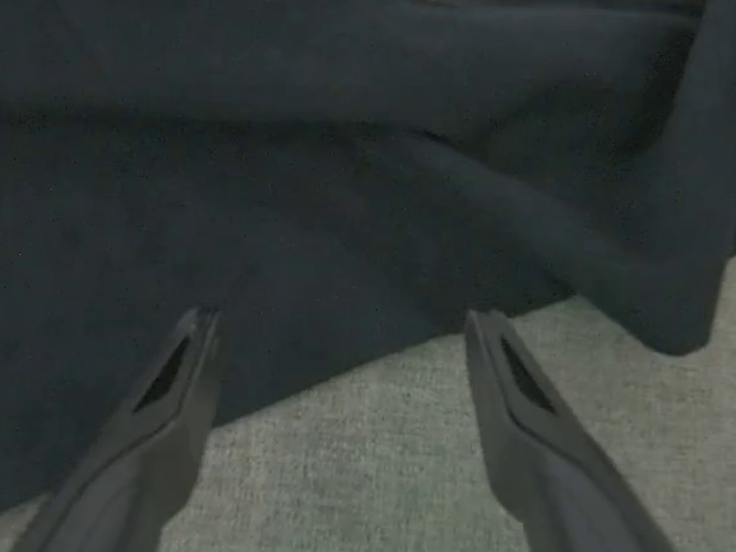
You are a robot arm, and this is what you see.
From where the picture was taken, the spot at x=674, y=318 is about 0.16 metres away.
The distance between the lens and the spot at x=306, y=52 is 0.15 metres.
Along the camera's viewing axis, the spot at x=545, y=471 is 0.08 metres out.
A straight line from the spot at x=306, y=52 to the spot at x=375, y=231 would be 0.05 metres long.
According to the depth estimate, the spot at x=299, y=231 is 0.15 metres from the camera.
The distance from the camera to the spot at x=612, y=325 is 0.16 metres.
